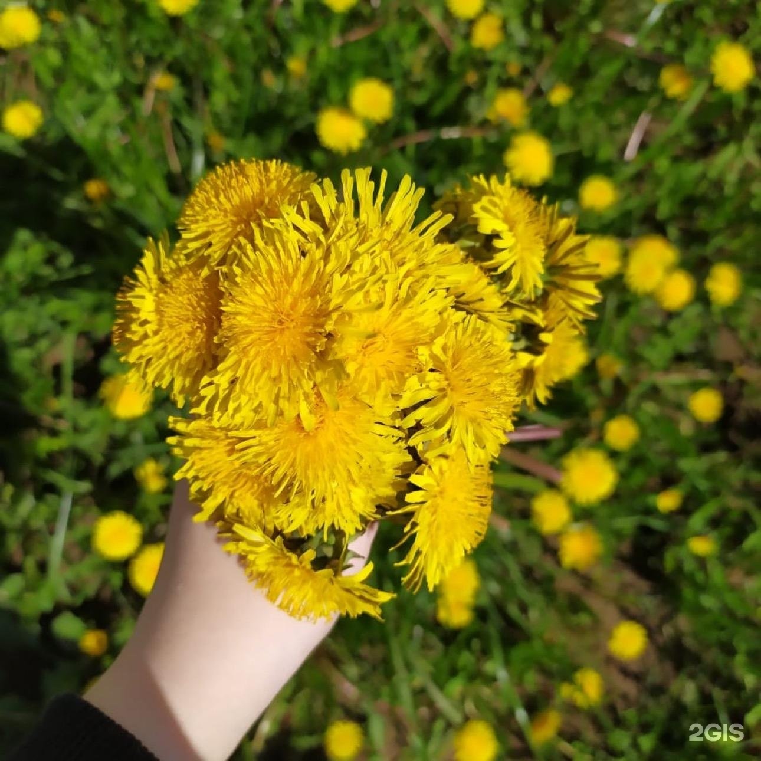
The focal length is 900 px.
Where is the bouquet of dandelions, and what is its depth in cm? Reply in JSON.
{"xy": [353, 362], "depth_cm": 23.1}
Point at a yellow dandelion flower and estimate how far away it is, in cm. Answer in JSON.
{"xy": [330, 464], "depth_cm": 23.8}
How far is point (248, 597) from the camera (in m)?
0.299
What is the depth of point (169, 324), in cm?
25.8
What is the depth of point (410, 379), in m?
0.234
